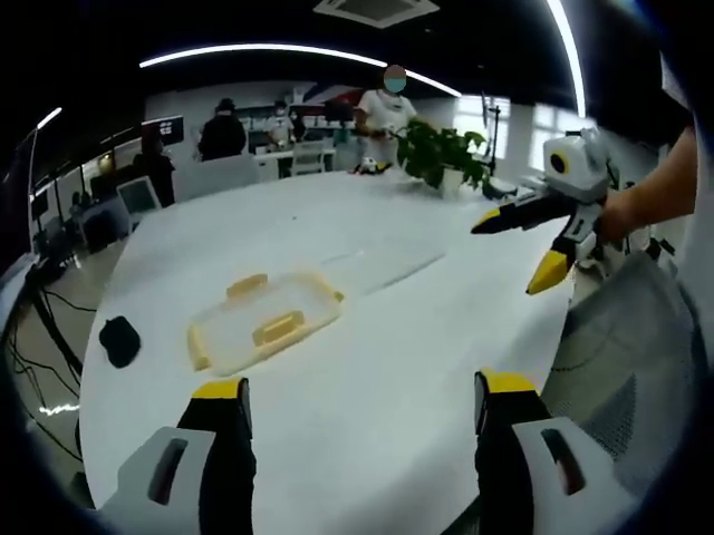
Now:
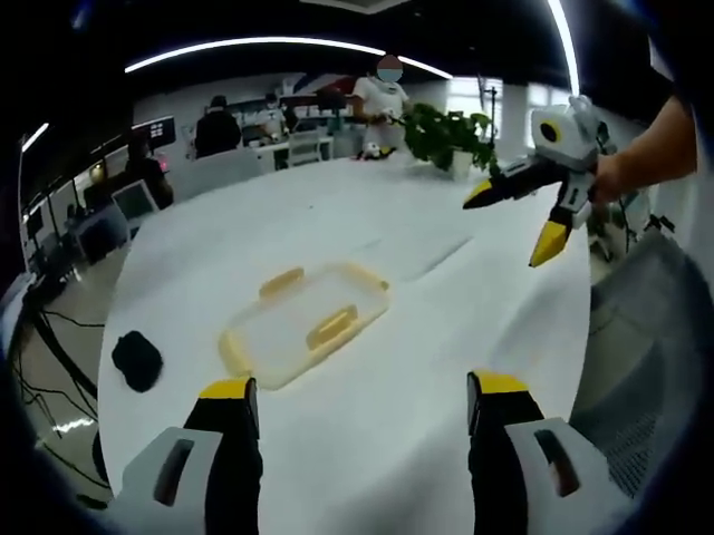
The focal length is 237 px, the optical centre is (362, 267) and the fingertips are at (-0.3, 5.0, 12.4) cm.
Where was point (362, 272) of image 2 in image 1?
[320, 282]
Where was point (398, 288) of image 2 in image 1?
[355, 299]
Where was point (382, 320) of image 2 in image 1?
[332, 327]
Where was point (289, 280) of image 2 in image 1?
[253, 284]
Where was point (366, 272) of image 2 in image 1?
[324, 283]
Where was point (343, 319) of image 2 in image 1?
[288, 322]
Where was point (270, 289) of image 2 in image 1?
[236, 291]
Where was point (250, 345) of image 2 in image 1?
[211, 338]
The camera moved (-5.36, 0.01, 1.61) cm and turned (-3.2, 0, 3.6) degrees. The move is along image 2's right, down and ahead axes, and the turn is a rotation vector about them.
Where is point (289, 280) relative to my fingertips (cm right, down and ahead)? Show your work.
In image 1: (253, 284)
Lens distortion: too large to triangulate
Depth by eye ≈ 27.1 cm
Right of the camera ≈ -8.7 cm
Down from the camera ≈ 1.5 cm
Offset = (right, down, depth) - fingertips = (-8.7, 1.5, 27.1) - (-0.3, 5.0, 12.4) = (-8.4, -3.5, 14.7) cm
Is that point where the fingertips would close? no
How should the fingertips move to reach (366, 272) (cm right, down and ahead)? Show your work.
In image 1: (324, 283)
Lens distortion: small
With the camera's turn undone = (324, 283) rotated by (3.2, 0, -3.6) degrees = (325, 272)
Disparity in x = 325 - 366 = -41 px
Pixels from centre = 325 - 362 = -37 px
Depth = (focal length * move right - pixels from centre * move ahead) / disparity = (237 * (-5.36) - (-37) * 1.61) / (-41) = (-1270.32 - (-59.57)) / (-41) = -1210.75 / (-41) = 29.5 cm
Right of the camera = (x - centre x) * depth / focal length = (366 - 362) * 29.5 / 237 = 0.5 cm
Down from the camera = (y - centre y) * depth / focal length = (272 - 267) * 29.5 / 237 = 0.6 cm
Offset = (right, down, depth) - fingertips = (0.5, 0.6, 29.5) - (-0.3, 5.0, 12.4) = (0.8, -4.4, 17.1) cm
Is that point where the fingertips would close? no
